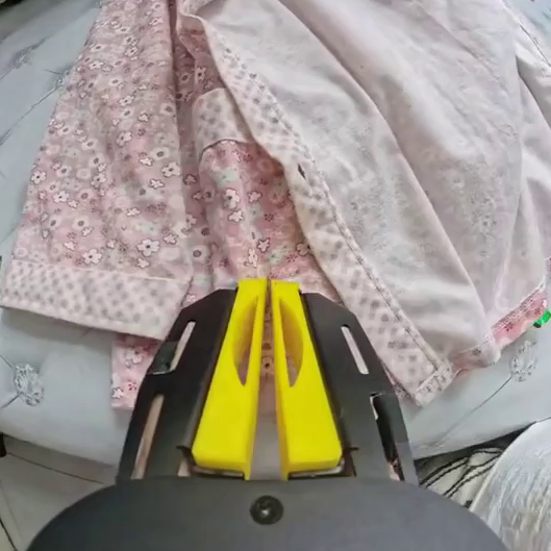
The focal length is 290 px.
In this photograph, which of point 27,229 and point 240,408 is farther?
point 27,229

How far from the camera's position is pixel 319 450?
61 mm

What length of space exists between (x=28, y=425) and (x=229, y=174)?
0.758 feet

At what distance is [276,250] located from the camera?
6.55 inches

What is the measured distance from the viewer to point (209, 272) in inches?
6.33

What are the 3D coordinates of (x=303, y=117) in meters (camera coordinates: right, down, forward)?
(0.018, -0.103, 0.175)

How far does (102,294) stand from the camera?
0.507ft

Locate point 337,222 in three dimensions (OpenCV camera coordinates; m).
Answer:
(0.035, -0.030, 0.162)

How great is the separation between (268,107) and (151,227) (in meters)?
0.100

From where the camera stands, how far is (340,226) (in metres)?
0.162

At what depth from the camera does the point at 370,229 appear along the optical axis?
16.9cm

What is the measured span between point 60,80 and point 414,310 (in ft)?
1.092

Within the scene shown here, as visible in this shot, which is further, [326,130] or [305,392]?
[326,130]

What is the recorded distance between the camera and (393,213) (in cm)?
17.3

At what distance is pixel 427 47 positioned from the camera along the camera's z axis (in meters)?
0.200

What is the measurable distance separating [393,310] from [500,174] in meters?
0.145

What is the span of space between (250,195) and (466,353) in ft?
0.529

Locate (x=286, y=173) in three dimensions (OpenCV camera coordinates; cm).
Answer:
(0.6, -5.6, 15.6)

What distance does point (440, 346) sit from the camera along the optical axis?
0.525 ft

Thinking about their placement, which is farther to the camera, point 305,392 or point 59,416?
point 59,416

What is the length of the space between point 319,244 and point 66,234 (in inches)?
6.47
